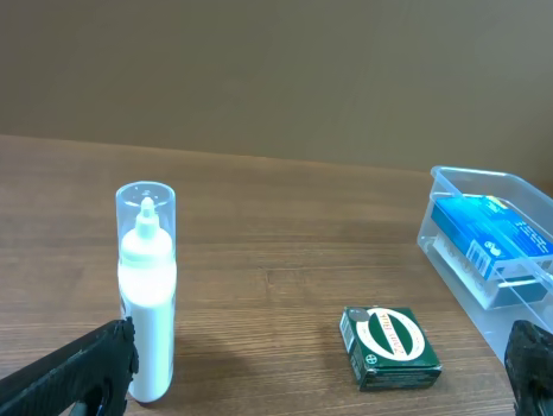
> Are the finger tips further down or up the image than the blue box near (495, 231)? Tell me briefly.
The finger tips are further down in the image.
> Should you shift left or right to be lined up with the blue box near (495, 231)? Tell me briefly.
Right for the blue box near (495, 231).
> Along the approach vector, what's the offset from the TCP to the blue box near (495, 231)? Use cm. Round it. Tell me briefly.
26 cm in the pointing direction.
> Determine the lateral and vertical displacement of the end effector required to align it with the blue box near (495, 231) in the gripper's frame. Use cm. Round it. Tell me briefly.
You'd move 17 cm right and 12 cm down.
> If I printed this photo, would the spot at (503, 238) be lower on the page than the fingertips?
No.
